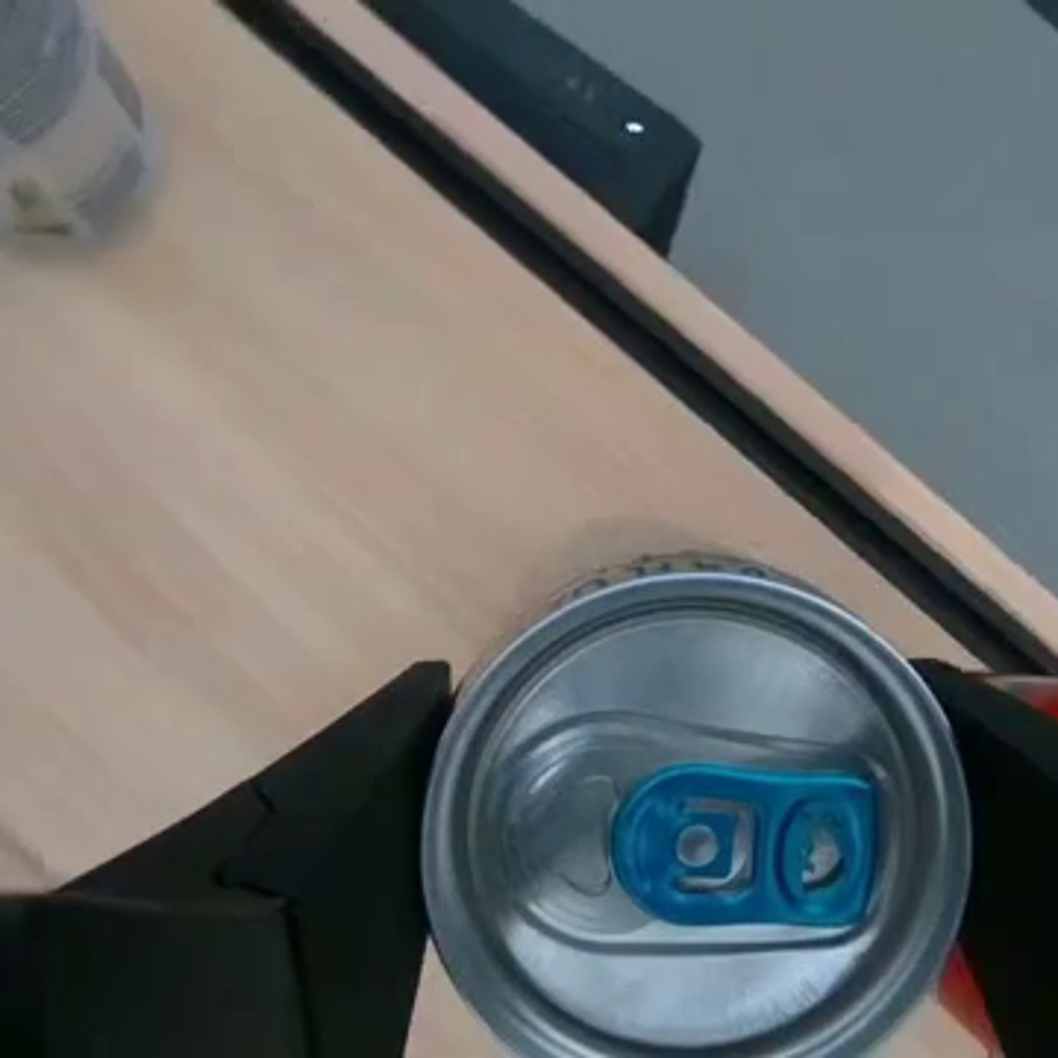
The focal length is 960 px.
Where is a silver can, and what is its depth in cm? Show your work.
Pixel: (697, 850)
Opposite edges: (427, 805), (965, 805)
Size in the image = 965 - 427 = 538 px
True size: about 4.9 cm
Depth = focal length * true size / size in the image = 960 * 4.9 / 538 = 8.7 cm
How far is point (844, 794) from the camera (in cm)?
8.7
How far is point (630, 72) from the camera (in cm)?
119.4
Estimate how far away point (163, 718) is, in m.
0.242
